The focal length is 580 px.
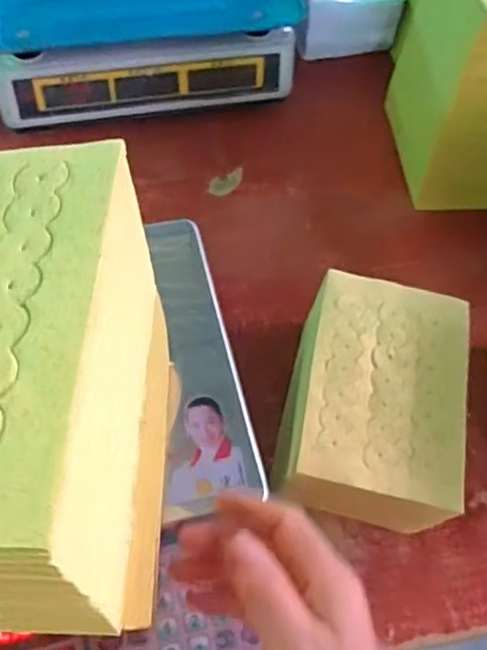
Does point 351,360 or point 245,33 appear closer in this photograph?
point 351,360

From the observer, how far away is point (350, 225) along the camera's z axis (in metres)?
0.597

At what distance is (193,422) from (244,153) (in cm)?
35.9

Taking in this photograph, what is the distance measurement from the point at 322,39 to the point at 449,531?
1.810ft

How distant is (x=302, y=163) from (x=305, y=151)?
1.7 centimetres

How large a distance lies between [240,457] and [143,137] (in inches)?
15.64

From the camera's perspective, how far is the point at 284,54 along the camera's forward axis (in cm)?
61.2

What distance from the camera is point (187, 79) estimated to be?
1.987 feet

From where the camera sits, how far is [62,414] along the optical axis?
0.171 metres

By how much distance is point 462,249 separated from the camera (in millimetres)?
596

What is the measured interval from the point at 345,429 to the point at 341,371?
0.137ft

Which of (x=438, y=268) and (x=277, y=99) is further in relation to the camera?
(x=277, y=99)

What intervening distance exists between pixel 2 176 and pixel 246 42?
45.0cm

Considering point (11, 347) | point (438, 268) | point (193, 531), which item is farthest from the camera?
point (438, 268)

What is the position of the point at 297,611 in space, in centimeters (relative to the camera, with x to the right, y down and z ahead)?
(2.5, 13.2, 27.4)

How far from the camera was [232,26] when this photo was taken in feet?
1.984

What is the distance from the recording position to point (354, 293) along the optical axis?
0.443m

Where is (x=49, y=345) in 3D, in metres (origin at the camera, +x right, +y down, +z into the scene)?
(-0.062, 0.006, 0.183)

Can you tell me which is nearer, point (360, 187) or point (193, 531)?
point (193, 531)

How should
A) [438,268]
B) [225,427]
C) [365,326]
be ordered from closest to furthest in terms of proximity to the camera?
[225,427]
[365,326]
[438,268]

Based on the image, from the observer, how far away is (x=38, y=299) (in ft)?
0.639

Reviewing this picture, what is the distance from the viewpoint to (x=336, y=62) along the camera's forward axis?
70.7 centimetres

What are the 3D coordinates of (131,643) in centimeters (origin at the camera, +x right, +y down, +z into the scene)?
(-7.1, 20.1, 37.2)
